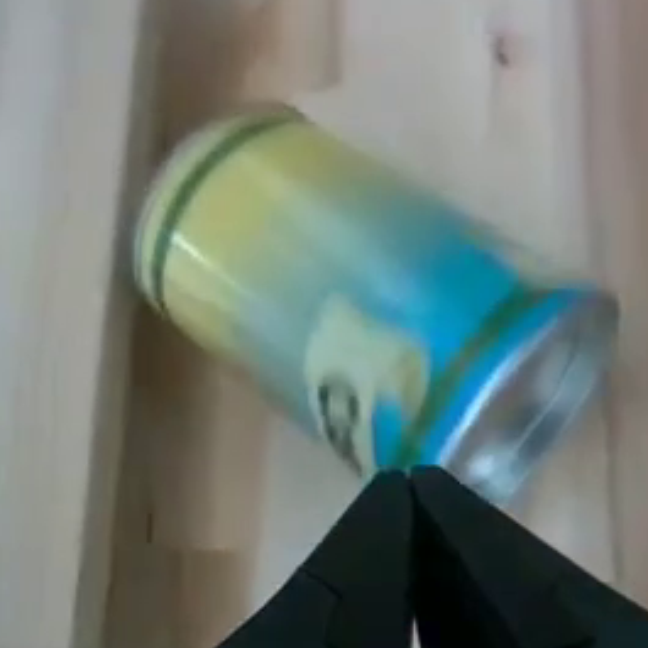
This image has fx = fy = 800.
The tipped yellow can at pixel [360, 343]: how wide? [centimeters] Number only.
6.1
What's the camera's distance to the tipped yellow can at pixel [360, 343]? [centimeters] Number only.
16.9
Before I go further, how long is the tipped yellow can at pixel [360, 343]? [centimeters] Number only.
12.0
